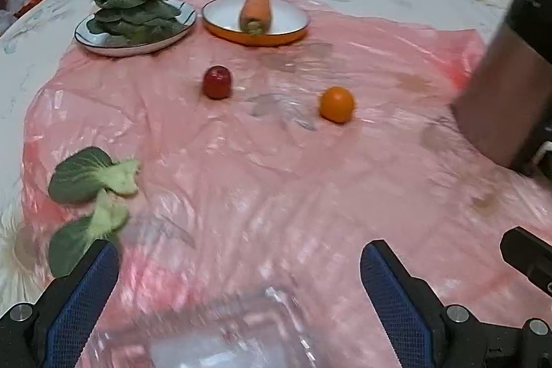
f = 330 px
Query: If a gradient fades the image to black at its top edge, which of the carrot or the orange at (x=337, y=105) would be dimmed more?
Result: the carrot
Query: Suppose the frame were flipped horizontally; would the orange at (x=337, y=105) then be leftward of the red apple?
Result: yes
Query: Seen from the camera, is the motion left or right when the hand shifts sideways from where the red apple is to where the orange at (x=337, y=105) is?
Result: right
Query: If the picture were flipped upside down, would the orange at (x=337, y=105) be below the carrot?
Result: no
